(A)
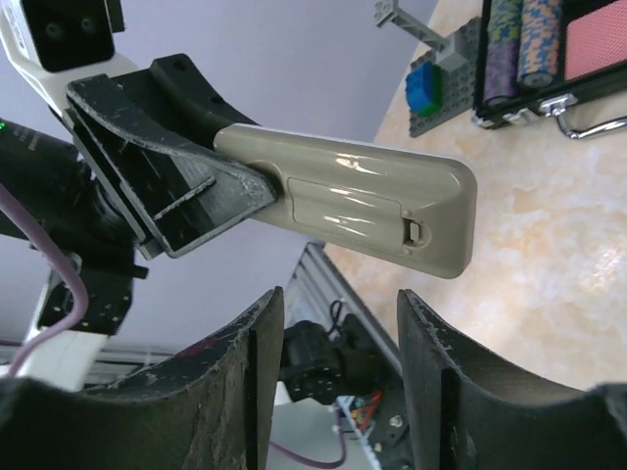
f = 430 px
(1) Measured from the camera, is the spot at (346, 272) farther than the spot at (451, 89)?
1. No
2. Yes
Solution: 2.
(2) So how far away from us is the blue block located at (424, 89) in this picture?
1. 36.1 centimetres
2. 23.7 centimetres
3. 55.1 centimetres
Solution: 3.
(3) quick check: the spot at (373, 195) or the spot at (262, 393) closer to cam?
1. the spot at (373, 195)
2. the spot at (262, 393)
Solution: 2.
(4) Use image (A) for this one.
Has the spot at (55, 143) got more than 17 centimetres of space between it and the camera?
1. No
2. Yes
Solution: 2.
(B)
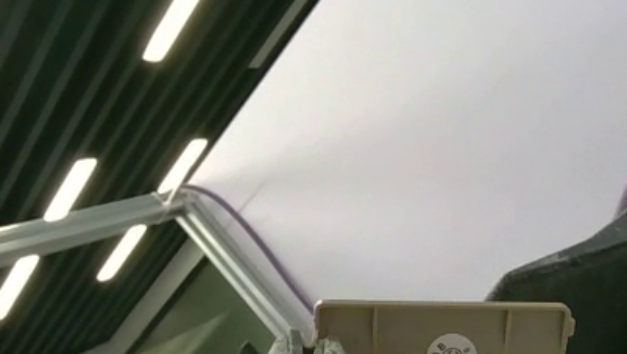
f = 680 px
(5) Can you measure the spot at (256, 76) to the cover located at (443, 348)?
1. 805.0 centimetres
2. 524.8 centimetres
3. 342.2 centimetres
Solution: 3.
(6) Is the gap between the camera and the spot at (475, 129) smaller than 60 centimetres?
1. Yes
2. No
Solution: 2.
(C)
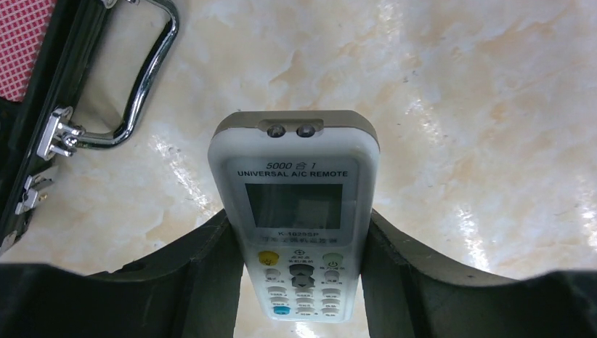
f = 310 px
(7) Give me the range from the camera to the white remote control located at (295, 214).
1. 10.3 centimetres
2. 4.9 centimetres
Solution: 1.
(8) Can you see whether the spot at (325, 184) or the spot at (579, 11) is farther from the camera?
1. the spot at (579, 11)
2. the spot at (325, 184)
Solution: 1.
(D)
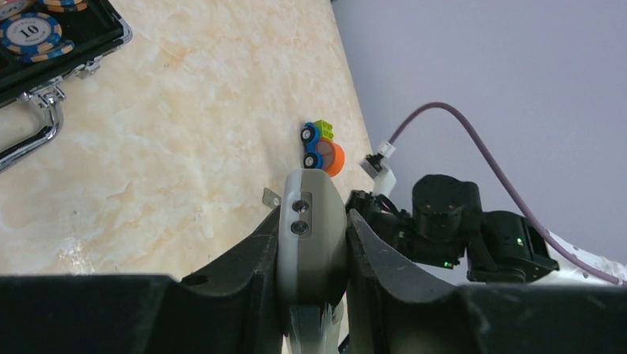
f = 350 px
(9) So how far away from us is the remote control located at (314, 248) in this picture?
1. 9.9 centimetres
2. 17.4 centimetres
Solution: 1.
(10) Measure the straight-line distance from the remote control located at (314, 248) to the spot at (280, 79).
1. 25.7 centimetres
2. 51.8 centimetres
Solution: 2.
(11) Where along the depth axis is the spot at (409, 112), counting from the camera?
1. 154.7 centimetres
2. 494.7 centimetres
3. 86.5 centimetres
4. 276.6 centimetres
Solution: 3.
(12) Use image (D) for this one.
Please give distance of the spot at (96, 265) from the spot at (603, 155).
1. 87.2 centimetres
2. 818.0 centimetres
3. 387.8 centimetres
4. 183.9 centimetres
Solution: 1.
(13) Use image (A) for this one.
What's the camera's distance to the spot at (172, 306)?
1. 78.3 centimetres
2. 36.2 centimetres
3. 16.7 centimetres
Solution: 1.
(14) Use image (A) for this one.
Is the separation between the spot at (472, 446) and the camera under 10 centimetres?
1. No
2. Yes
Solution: 2.
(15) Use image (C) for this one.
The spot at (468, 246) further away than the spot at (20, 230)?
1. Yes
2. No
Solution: 1.
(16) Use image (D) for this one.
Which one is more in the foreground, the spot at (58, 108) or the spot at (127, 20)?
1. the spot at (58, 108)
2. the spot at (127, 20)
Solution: 1.
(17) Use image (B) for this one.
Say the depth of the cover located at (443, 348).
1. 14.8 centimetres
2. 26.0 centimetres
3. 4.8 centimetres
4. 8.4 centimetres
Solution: 1.
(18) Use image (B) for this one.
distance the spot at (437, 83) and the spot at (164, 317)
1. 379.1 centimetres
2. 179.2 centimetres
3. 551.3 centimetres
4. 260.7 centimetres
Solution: 1.
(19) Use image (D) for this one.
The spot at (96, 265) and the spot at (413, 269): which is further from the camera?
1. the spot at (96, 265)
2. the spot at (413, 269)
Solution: 1.
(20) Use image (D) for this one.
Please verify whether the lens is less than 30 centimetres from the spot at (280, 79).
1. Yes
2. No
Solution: 2.
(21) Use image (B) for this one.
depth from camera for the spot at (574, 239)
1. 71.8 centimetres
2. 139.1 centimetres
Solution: 1.
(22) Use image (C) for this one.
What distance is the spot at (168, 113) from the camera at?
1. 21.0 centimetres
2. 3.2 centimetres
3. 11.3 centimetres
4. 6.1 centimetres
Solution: 1.
